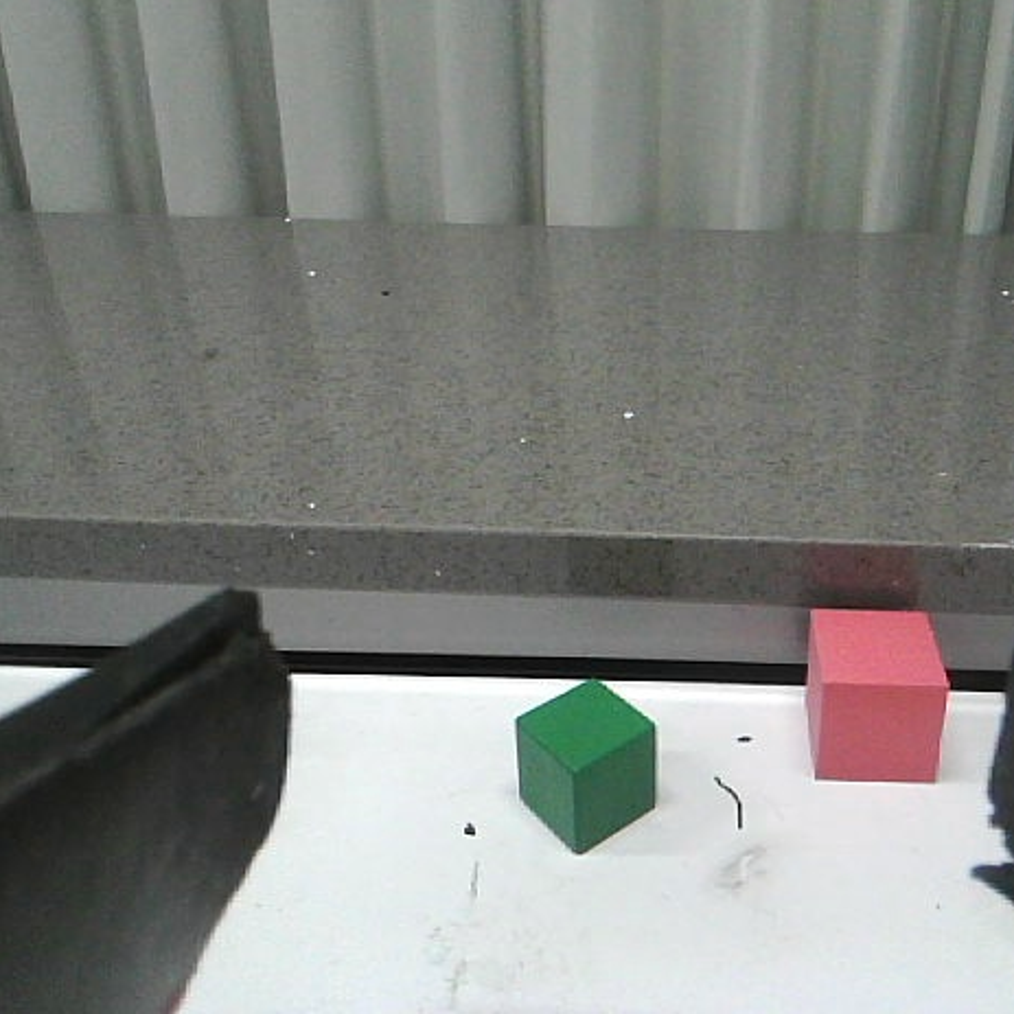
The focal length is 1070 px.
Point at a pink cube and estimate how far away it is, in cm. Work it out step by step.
Location: (877, 680)
Edge pixels: (874, 778), (879, 611)
Size in pixels = √((879 - 874)² + (778 - 611)²) = 167 px
Actual size ≈ 8.1 cm
Distance = focal length · actual size / size in pixels = 1070 · 8.1 / 167 = 51.9 cm
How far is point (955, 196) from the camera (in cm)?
114.9
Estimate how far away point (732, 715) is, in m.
0.577
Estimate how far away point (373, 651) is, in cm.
60.6
